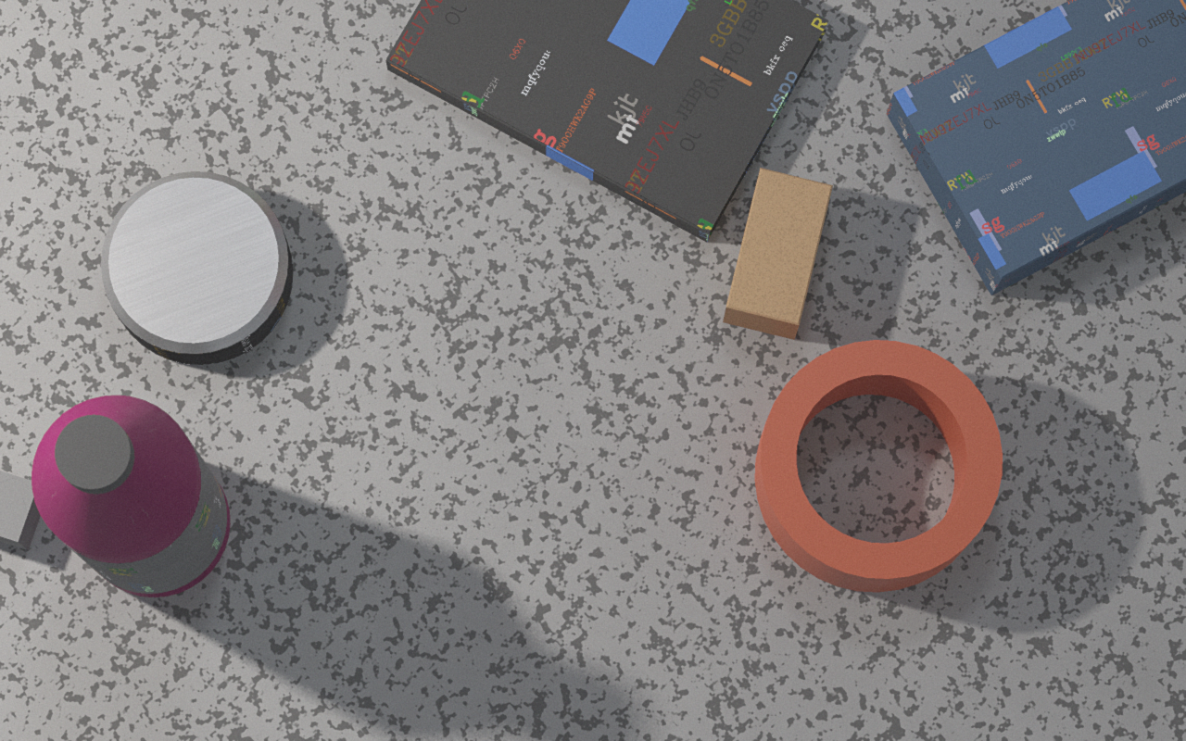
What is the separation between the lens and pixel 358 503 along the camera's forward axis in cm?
146.6

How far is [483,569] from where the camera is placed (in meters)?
1.460

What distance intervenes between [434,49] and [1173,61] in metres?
0.341

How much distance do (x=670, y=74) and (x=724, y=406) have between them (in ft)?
0.513

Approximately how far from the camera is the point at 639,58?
148.9 cm

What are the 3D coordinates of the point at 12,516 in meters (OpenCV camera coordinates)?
(-0.260, 0.065, 1.435)

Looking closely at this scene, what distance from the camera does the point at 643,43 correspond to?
149.1cm

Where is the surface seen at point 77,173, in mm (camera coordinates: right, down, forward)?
(-241, -92, 1495)

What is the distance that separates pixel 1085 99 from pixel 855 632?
265mm

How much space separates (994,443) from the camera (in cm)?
142.4

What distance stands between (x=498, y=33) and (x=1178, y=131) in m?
0.316

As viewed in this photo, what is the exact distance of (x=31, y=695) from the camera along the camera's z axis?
144.8 cm

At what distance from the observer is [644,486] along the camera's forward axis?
1.468 metres

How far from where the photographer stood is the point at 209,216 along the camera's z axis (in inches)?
57.29
